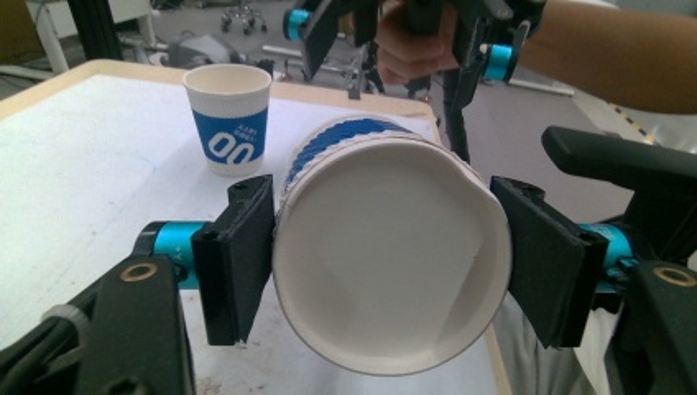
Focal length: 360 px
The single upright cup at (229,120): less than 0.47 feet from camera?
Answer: No.
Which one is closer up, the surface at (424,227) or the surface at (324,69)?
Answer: The surface at (424,227) sits closer.
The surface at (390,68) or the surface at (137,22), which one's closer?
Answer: The surface at (390,68), I think.
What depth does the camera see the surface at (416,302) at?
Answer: It's roughly 0.3 feet from the lens.
